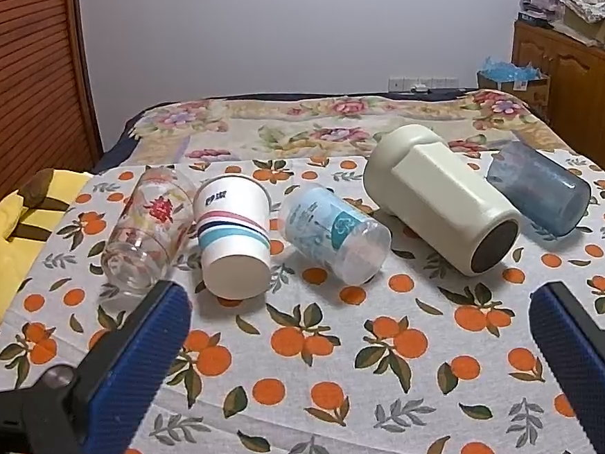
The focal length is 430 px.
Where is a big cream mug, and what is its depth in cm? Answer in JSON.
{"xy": [445, 208], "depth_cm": 32.9}
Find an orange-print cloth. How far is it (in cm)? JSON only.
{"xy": [337, 371], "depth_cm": 25.3}
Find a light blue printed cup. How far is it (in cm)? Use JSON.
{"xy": [333, 233], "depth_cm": 31.3}
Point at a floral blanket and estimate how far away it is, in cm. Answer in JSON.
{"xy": [337, 128], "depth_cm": 130.2}
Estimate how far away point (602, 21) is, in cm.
161.1
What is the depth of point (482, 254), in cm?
32.3
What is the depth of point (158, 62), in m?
2.044
